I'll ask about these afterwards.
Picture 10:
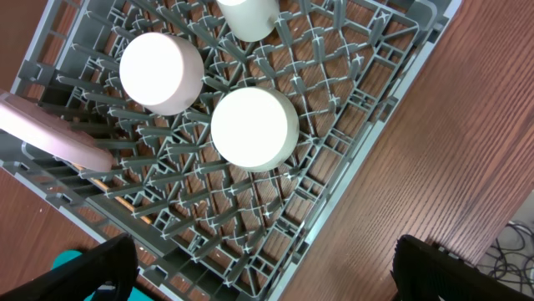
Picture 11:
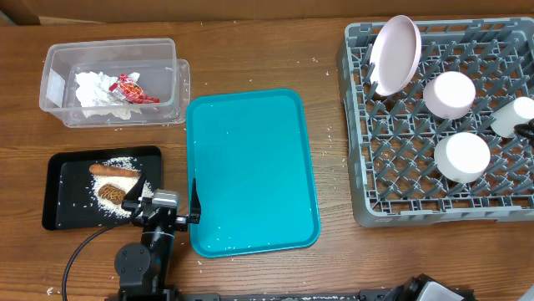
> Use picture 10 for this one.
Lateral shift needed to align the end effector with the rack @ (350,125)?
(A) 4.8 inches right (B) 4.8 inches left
A
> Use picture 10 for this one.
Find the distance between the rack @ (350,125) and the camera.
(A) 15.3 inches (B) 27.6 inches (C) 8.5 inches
A
